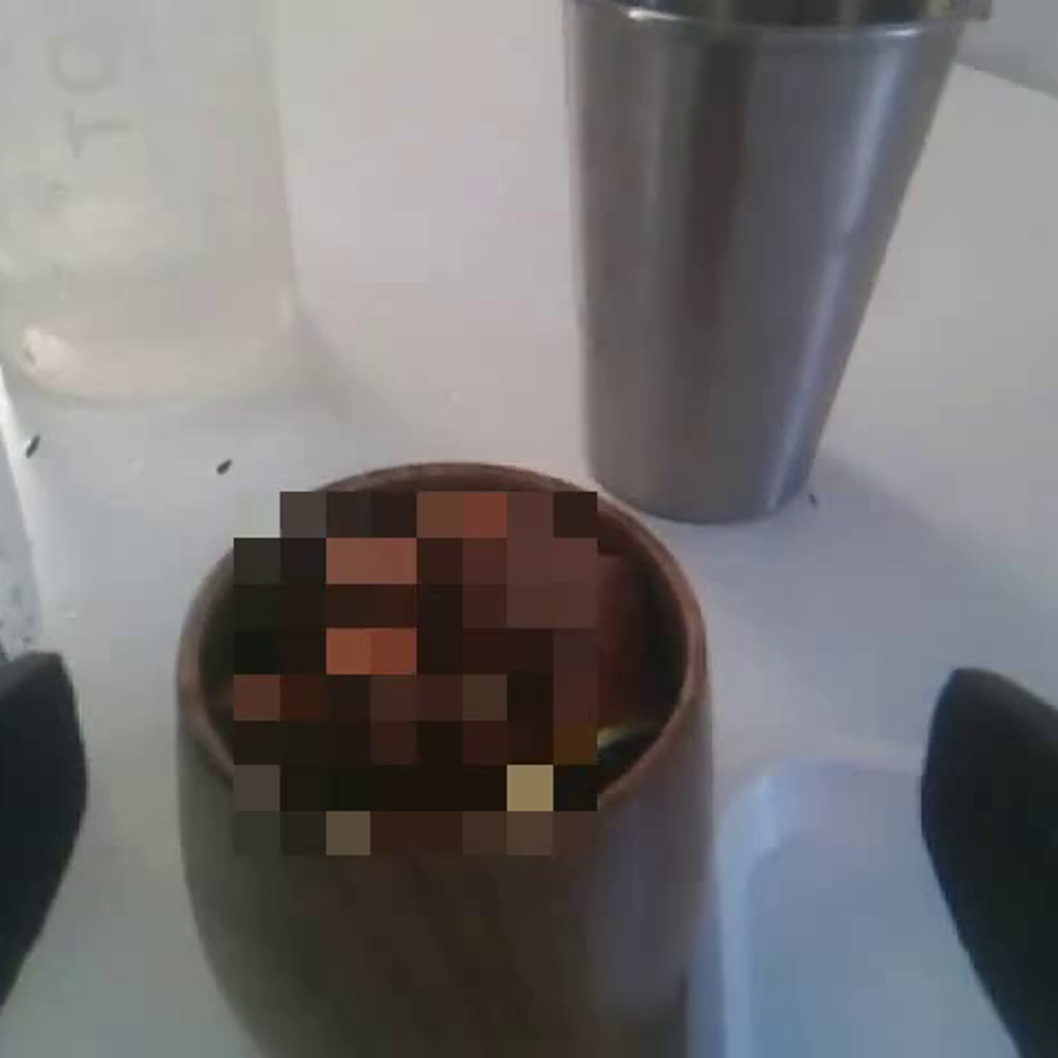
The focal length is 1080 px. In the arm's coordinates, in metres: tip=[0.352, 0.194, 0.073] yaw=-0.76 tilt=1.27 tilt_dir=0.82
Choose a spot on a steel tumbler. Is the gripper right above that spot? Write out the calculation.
Steel tumbler: pixel (750, 133)
Going straight down, the gripper lands: below the image
Gap right in the image ≈ 0.045 m
Gap up in the image ≈ 0.116 m
Image right, in the arm's axes = (cos(yaw), sin(yaw)) = (cos(-0.76), sin(-0.76)) = (0.725, -0.689)
Image up, in the arm's axes = (-sin(yaw), cos(yaw)) = (0.689, 0.725)
Move = gap right * image right + gap up * image up = 0.045 * (0.725, -0.689) + 0.116 * (0.689, 0.725) = (0.113, 0.053) m
Target = tip + move = (0.352, 0.194) + (0.113, 0.053) = (0.465, 0.247) m
Distance to move = sqrt(0.113^2 + 0.053^2) = 0.125 m
Lined up (within 0.02 m)? 0.125 >= 0.02, so no
